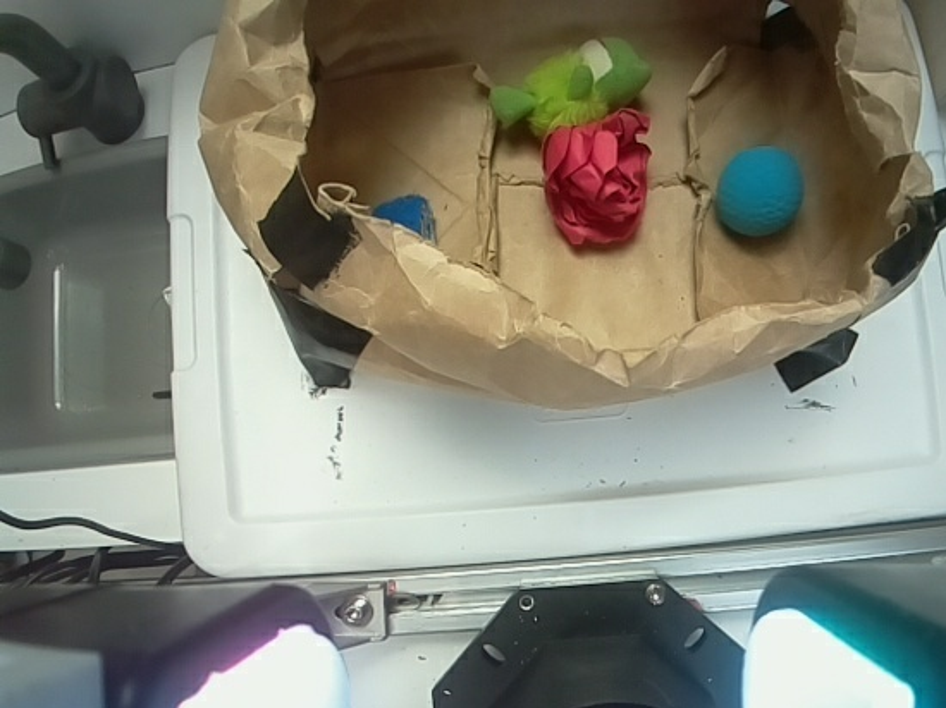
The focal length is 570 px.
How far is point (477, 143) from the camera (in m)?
0.284
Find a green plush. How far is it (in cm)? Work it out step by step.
Location: (575, 86)
Endpoints: (502, 125), (639, 56)
Size in pixels = sqrt((639 - 502)^2 + (125 - 56)^2) = 153 px
True size: about 7.1 cm
Depth = focal length * true size / size in pixels = 570 * 7.1 / 153 = 26.5 cm
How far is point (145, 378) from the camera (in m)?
0.357
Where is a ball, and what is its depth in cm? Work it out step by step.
Location: (759, 198)
Endpoints: (759, 146), (759, 236)
Size in pixels = 236 - 146 = 90 px
True size: about 4.2 cm
Depth = focal length * true size / size in pixels = 570 * 4.2 / 90 = 26.6 cm
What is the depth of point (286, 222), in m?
0.164
